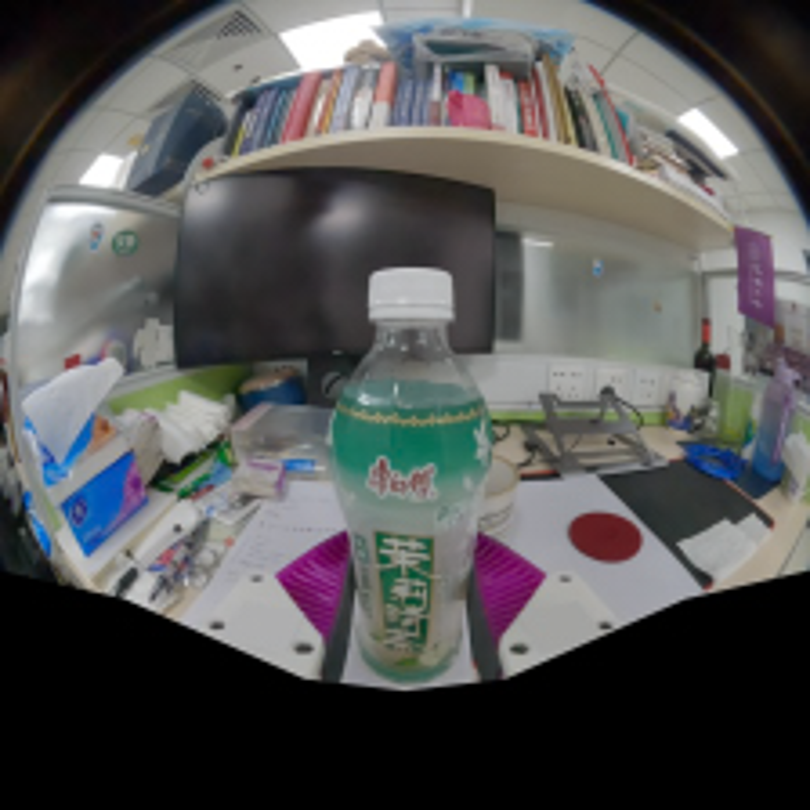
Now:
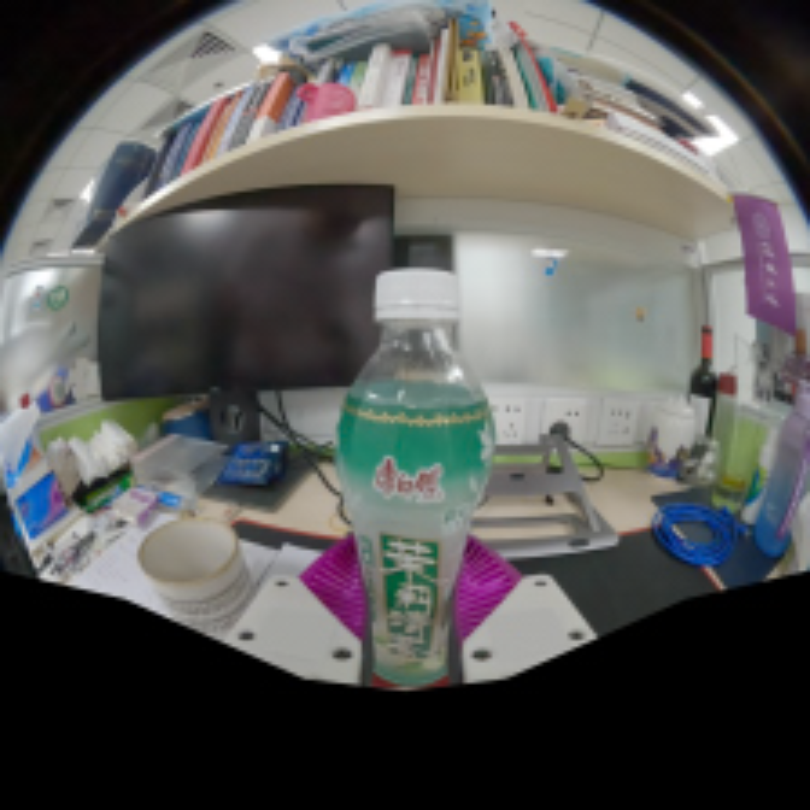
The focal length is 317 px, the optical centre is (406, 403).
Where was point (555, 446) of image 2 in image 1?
[609, 402]
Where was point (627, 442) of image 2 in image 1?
[650, 404]
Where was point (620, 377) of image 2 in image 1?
[643, 354]
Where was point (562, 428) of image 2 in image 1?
[610, 390]
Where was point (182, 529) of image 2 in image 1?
hidden
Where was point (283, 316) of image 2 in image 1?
hidden
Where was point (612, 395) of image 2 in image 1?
[640, 367]
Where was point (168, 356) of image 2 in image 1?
[275, 319]
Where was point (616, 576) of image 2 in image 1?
[675, 481]
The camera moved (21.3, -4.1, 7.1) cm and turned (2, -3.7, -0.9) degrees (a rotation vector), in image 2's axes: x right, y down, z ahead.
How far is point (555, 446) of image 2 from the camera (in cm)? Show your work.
In image 1: (609, 402)
Lens distortion: too large to triangulate
Estimated depth ≈ 44.0 cm
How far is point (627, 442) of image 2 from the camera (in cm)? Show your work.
In image 1: (650, 404)
Lens distortion: too large to triangulate
Estimated depth ≈ 48.3 cm
